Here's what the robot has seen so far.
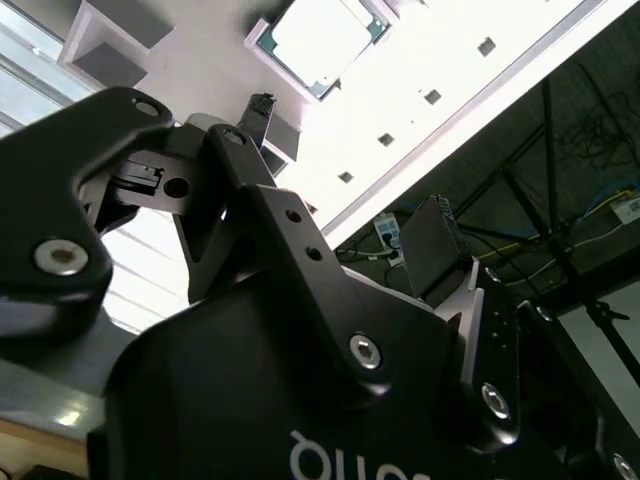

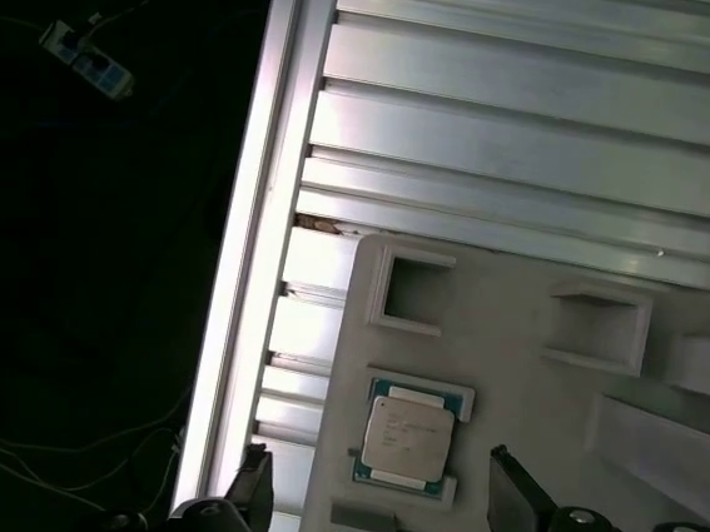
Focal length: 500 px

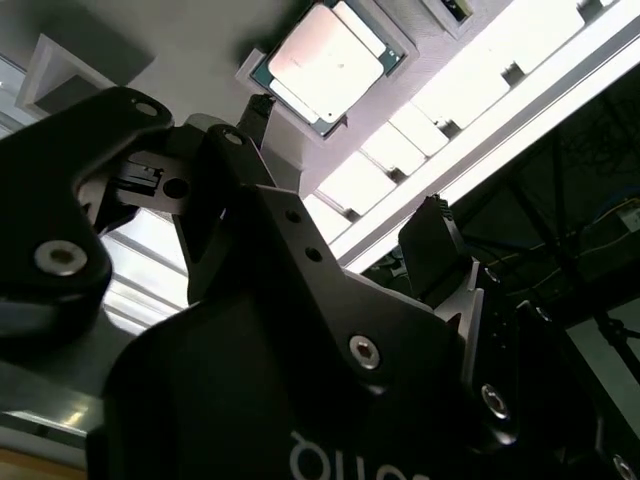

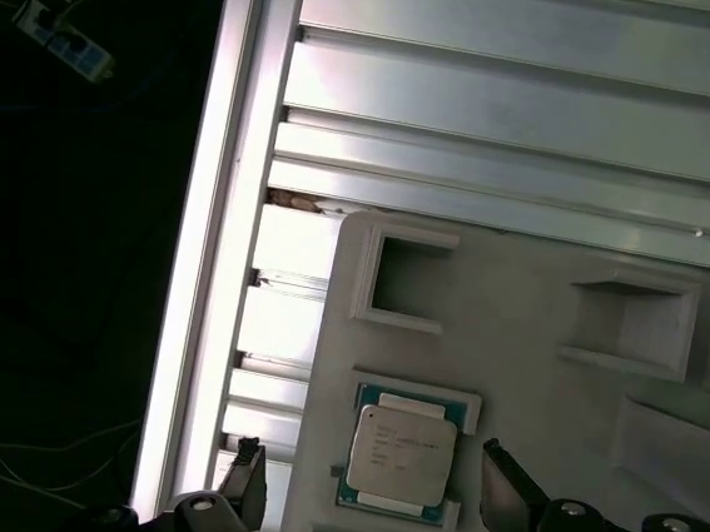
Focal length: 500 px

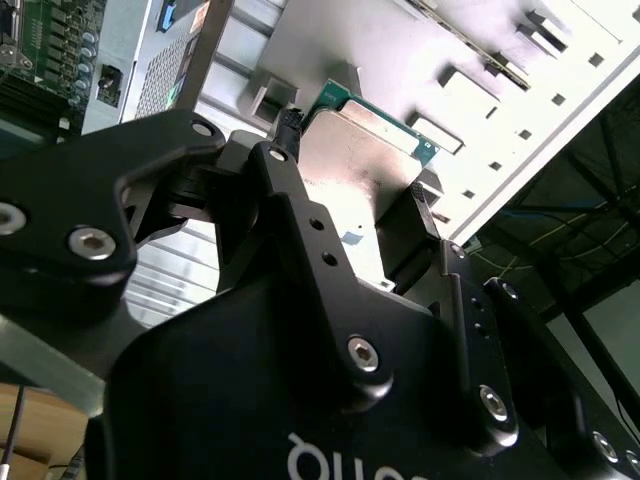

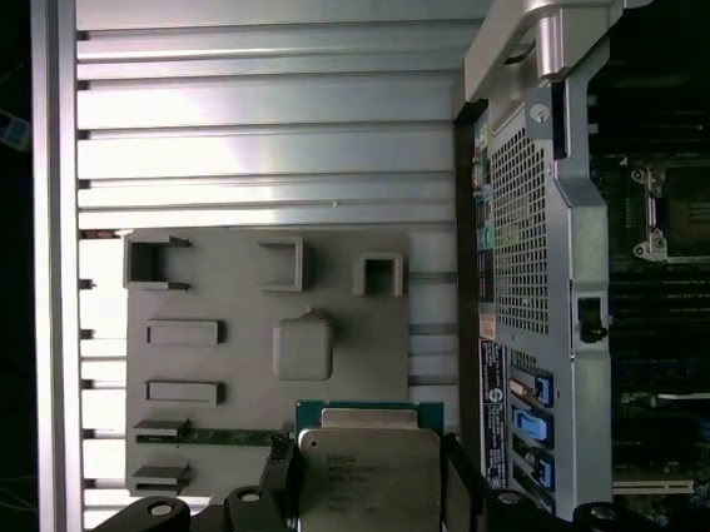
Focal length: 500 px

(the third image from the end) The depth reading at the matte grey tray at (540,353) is 8.9 inches.
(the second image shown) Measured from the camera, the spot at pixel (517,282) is 10.7 inches away.
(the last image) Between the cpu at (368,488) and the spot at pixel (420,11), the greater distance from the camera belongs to the spot at pixel (420,11).
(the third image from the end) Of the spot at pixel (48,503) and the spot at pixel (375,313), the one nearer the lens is the spot at pixel (375,313).
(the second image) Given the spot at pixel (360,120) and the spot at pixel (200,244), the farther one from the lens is the spot at pixel (200,244).
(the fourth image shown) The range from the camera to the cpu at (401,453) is 8.2 inches.
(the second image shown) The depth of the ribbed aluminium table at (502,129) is 11.2 inches.
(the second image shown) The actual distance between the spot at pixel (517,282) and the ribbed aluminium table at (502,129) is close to 3.4 inches.
